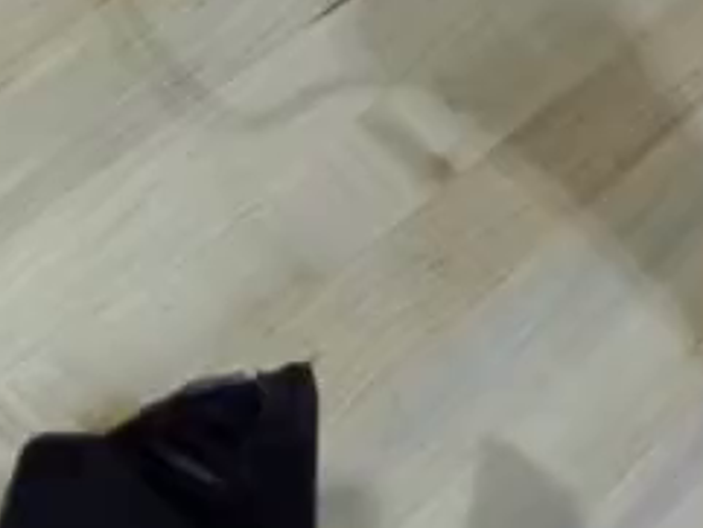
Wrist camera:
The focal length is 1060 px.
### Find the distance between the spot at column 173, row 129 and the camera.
Its depth is about 433 millimetres.

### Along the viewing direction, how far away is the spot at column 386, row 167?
About 447 millimetres.

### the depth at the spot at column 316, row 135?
Approximately 445 millimetres.

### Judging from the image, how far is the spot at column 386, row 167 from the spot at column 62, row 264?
It comes to 138 millimetres.

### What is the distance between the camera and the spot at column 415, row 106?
Close to 458 millimetres.

